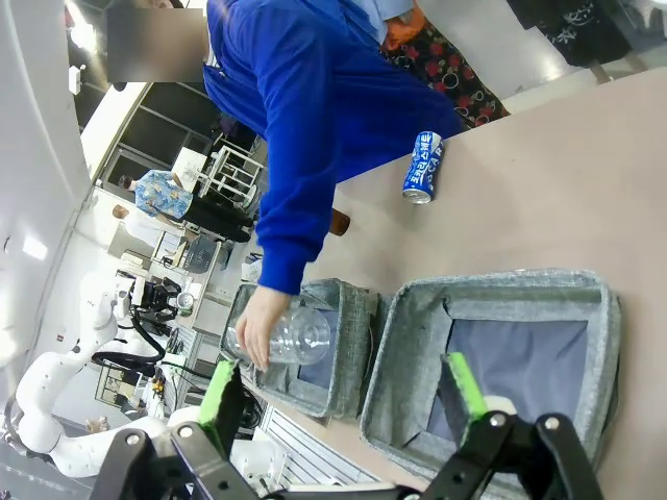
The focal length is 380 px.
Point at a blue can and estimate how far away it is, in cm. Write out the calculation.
Pixel: (429, 145)
Endpoints: (410, 164), (436, 170)
Size in pixels = sqrt((436 - 410)^2 + (170 - 164)^2) = 27 px
Actual size ≈ 4.6 cm
Depth = focal length * actual size / size in pixels = 380 * 4.6 / 27 = 64.7 cm
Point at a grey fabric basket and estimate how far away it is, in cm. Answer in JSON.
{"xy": [424, 330], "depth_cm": 51.3}
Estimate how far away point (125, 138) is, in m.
5.25
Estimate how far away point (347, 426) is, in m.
0.60
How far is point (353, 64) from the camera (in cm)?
69.2
